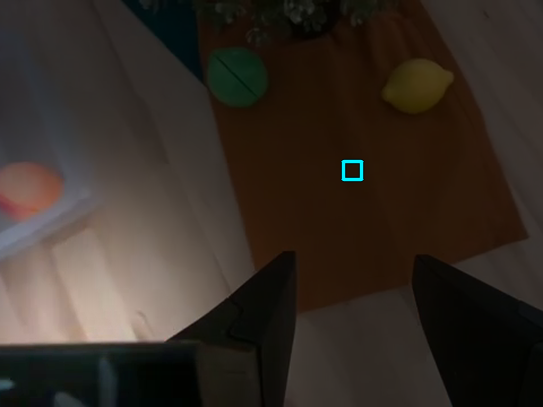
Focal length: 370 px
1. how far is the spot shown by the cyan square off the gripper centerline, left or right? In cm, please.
right: 2.2 centimeters
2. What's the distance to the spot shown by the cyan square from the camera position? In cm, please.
approximately 31.8 centimeters
